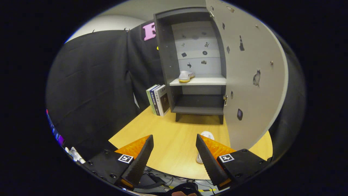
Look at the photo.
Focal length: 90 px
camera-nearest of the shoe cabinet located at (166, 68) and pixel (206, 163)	pixel (206, 163)
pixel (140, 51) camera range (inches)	31.0
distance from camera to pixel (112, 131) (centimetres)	83.3
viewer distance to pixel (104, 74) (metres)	0.671
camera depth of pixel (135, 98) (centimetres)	110.5
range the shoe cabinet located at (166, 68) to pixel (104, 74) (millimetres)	740
